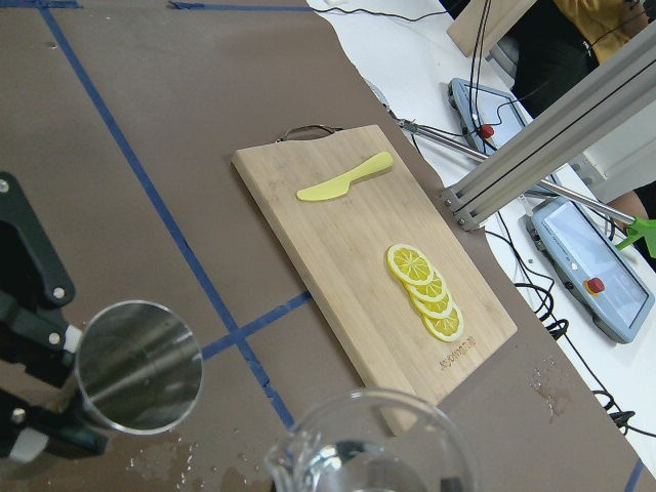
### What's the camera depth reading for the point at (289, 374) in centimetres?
42.6

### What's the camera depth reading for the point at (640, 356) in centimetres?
93.1

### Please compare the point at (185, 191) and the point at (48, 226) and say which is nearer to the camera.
point at (48, 226)

